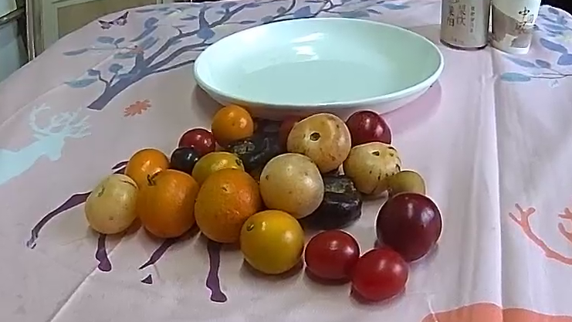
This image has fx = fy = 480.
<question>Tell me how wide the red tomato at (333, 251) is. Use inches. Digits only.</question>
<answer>1.1</answer>
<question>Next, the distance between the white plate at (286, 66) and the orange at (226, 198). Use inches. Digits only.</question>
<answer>11.2</answer>
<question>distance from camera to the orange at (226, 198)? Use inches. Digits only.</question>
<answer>11.3</answer>
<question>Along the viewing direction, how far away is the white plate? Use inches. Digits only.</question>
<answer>20.6</answer>
